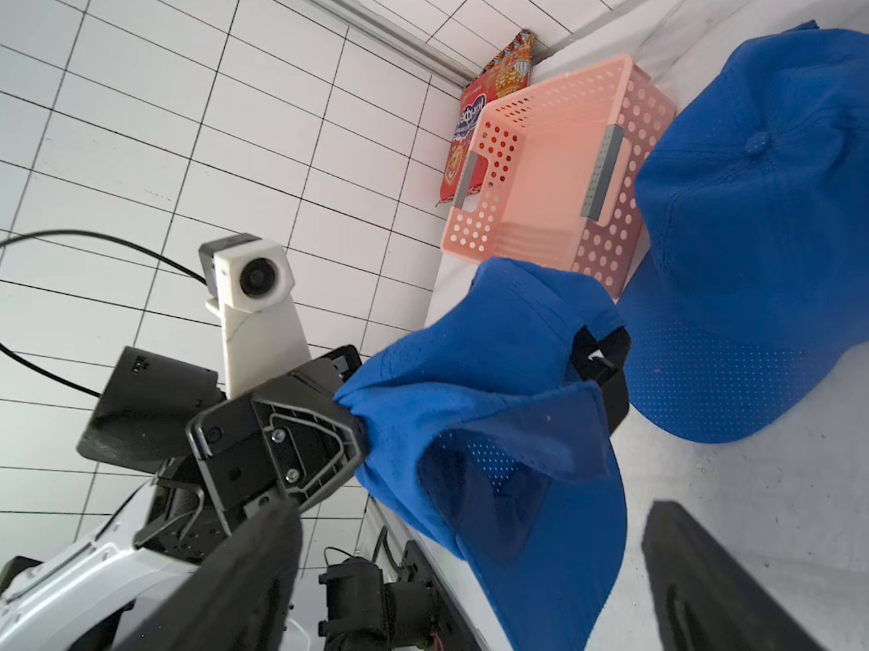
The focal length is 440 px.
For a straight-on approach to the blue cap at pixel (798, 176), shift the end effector 17.9 cm right and 2.3 cm up.
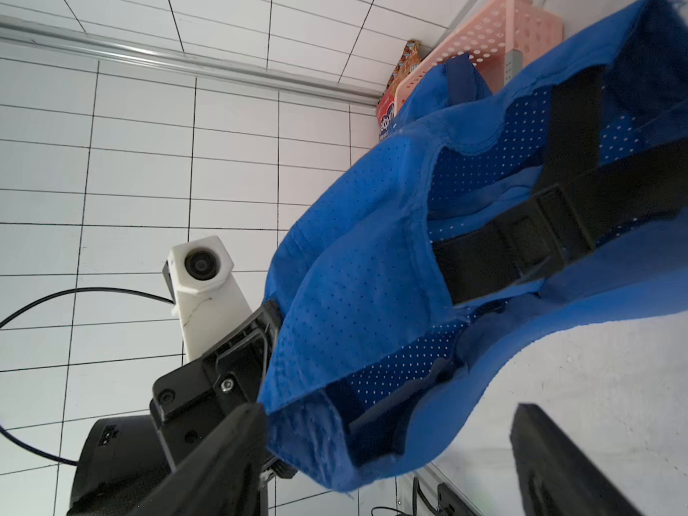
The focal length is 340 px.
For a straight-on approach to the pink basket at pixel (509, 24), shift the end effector 11.6 cm right and 10.8 cm up.
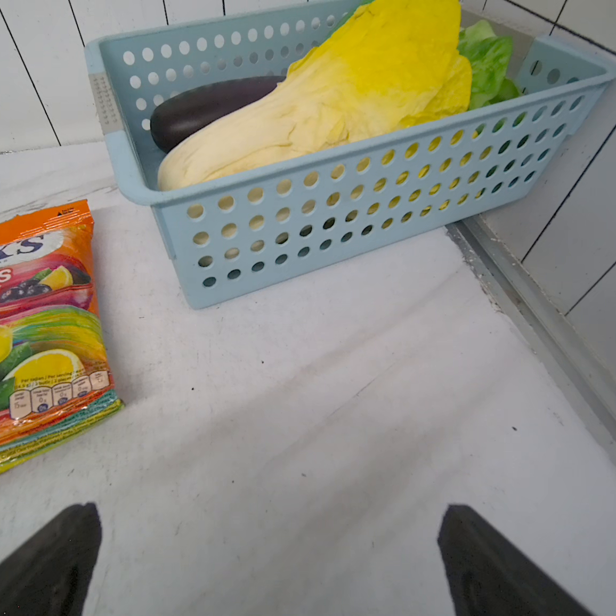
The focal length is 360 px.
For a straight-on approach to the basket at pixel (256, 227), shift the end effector 0.8 cm left and 4.4 cm up.
